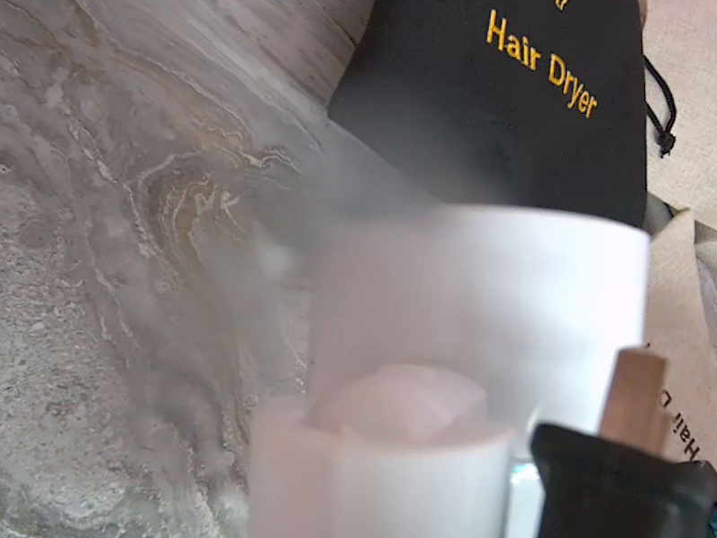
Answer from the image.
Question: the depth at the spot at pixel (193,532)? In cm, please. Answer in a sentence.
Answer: It's roughly 24.2 cm from the lens.

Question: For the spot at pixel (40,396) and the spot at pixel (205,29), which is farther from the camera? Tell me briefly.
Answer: the spot at pixel (205,29)

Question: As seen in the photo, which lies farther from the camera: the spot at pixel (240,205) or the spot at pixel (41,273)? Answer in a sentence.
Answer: The spot at pixel (240,205) lies farther out.

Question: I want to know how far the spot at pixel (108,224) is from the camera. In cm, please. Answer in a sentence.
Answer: It's 24.7 cm away.

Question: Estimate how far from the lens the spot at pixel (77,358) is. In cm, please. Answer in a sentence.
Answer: It's about 23.2 cm away.

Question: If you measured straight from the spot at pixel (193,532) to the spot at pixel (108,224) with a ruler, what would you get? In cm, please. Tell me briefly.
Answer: Roughly 12.1 cm in a straight line.

